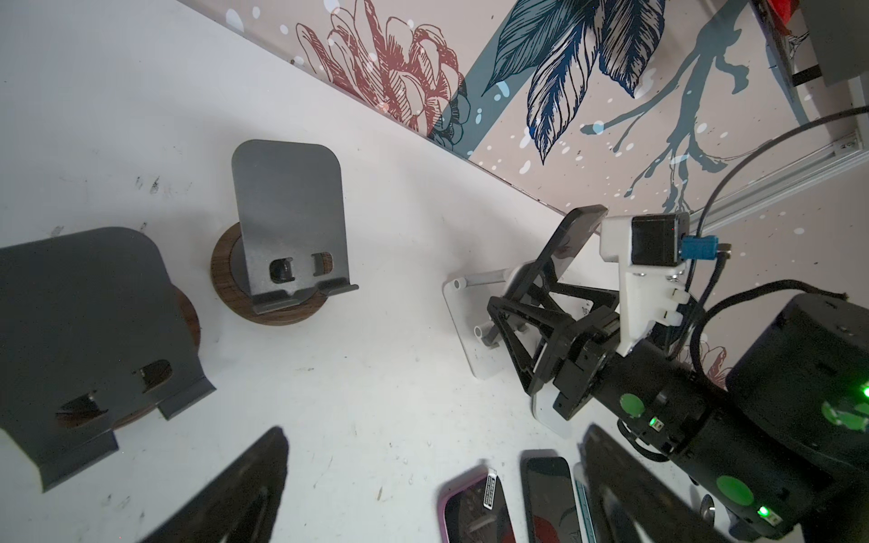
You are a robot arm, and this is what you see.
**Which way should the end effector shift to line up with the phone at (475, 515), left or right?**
right

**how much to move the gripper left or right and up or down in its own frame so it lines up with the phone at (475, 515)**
right: 37 mm, down: 212 mm

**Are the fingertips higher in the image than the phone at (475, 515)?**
yes

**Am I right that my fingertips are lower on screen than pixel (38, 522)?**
no

